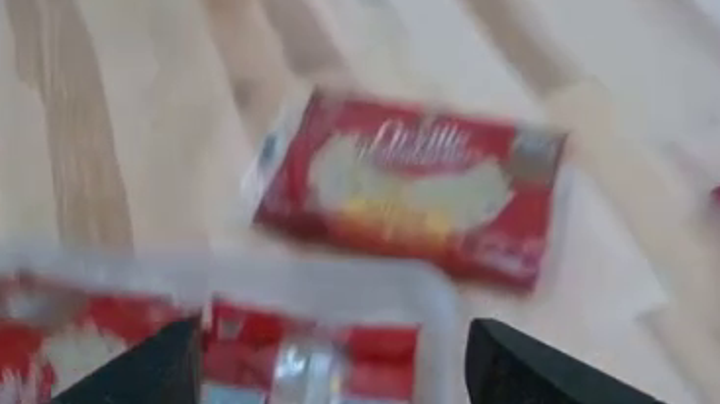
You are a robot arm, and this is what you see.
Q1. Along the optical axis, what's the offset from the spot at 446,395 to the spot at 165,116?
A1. about 121 mm

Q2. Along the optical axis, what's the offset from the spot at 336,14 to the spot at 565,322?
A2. about -146 mm

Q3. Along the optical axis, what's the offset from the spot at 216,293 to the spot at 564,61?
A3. about 87 mm

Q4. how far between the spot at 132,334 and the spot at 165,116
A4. about 172 mm

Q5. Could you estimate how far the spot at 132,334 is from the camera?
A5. about 322 mm

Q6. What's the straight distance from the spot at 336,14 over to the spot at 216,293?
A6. about 236 mm

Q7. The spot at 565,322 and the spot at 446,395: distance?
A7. about 72 mm

